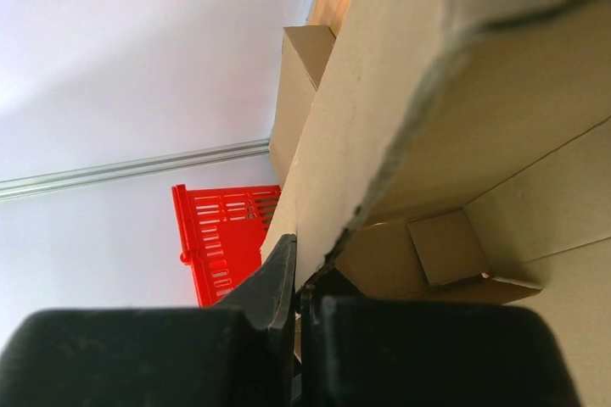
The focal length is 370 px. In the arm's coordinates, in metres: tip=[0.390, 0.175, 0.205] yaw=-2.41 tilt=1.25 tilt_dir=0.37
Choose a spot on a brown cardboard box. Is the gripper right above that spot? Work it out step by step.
Brown cardboard box: at (485, 110)
Going straight down, the gripper lands at: (602, 175)
Gap right in the picture ≈ 0.009 m (measured parallel to the ground, though from here the point appears left of the landing spot)
Gap up in the picture ≈ 0.050 m
Picture right, in the arm's axes = (cos(yaw), sin(yaw)) = (cos(-2.41), sin(-2.41)) = (-0.744, -0.668)
Picture up, in the arm's axes = (-sin(yaw), cos(yaw)) = (0.668, -0.744)
Move = gap right × picture right + gap up × picture up = 0.009 × (-0.744, -0.668) + 0.050 × (0.668, -0.744) = (0.027, -0.043) m
Target = tip + move = (0.390, 0.175) + (0.027, -0.043) = (0.417, 0.132) m
Length of the move = √(0.027² + (-0.043)²) = 0.051 m
Lined up (within 0.02 m)? 0.051 ≥ 0.02, so no
